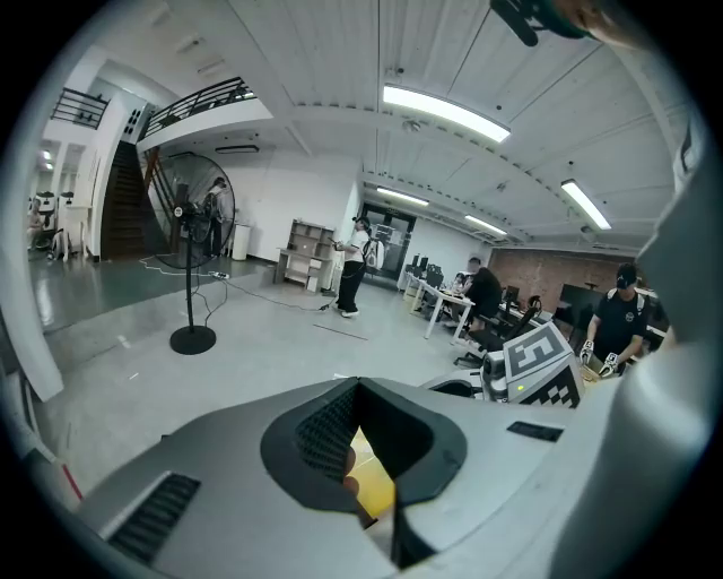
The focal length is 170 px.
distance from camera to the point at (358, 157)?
2.90 meters.
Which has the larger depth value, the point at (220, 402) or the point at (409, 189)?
The point at (409, 189).
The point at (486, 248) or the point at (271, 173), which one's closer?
The point at (271, 173).
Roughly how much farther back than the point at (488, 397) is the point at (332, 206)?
2.99 meters.
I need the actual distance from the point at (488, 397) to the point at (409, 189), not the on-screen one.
4.30 meters.
